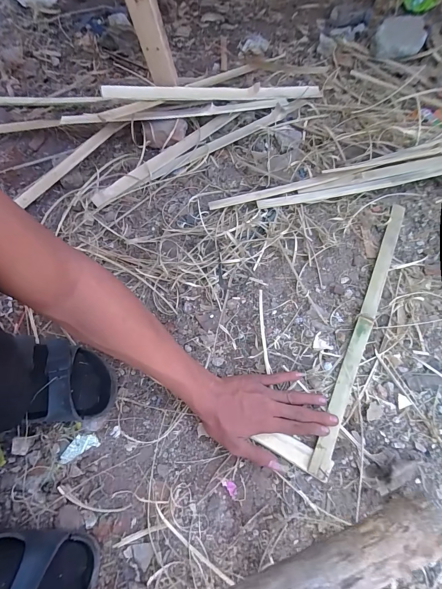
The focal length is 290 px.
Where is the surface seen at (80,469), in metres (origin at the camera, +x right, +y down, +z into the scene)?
(-0.191, 0.238, 0.397)

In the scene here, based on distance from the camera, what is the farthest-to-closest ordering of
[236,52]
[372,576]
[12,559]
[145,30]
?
[236,52] → [145,30] → [12,559] → [372,576]

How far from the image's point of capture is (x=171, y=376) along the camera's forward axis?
1.110 feet

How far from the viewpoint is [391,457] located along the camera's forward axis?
0.377 metres

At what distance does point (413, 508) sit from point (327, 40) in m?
1.069

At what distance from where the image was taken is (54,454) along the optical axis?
39.8cm

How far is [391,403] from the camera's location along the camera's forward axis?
410mm

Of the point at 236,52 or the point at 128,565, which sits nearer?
the point at 128,565

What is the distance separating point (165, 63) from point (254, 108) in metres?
0.211

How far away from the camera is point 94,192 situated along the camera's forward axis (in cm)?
61.8

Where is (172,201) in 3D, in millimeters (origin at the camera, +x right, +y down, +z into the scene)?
(-99, -192, 602)

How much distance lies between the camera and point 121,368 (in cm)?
45.8

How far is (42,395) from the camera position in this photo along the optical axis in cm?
39.2

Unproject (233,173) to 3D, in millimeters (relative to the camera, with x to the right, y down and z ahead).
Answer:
(27, -260, 630)

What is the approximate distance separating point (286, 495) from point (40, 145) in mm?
826

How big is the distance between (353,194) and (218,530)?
23.17 inches

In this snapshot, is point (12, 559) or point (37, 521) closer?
point (12, 559)

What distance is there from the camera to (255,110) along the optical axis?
0.671m

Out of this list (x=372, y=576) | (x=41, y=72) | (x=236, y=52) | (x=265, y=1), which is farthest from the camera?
(x=265, y=1)

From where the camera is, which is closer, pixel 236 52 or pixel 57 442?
pixel 57 442

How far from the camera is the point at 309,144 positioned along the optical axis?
2.086 feet

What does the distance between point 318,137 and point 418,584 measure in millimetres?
736

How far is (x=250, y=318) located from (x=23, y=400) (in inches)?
13.11
